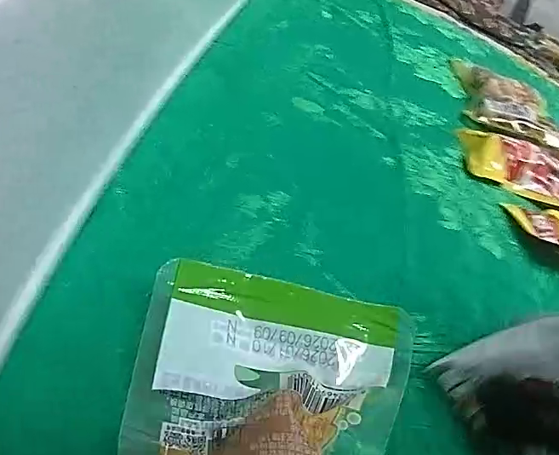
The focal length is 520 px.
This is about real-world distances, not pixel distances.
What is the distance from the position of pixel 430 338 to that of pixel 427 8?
94.7cm

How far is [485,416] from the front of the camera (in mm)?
160

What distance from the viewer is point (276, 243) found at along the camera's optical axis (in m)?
0.202

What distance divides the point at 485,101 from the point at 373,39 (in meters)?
0.110

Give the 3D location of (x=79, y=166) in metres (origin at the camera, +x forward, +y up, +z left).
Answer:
(0.160, 0.022, 0.063)

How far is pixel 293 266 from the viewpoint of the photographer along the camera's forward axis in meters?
0.196

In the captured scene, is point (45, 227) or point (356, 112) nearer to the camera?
point (45, 227)

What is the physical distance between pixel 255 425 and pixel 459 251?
0.165m

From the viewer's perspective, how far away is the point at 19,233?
125mm

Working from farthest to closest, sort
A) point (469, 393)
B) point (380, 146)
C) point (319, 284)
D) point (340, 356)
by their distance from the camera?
point (380, 146)
point (319, 284)
point (469, 393)
point (340, 356)

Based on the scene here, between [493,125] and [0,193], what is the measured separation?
0.343 m

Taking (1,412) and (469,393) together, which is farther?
(469,393)

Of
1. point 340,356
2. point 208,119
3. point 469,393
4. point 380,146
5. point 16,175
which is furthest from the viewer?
point 380,146

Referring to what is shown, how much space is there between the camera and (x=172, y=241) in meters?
0.185

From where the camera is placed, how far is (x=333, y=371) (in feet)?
0.425

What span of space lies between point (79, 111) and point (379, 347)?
10.6cm

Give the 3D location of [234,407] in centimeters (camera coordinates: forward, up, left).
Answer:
(11.6, -4.1, 1.0)

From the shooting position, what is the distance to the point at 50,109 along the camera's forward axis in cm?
11.9

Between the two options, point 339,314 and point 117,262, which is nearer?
point 339,314

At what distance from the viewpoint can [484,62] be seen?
20.77 inches

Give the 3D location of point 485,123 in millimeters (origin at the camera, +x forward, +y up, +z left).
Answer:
(364, 83, -150)

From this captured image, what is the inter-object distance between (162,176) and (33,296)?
79 mm

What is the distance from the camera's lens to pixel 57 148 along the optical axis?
0.134m
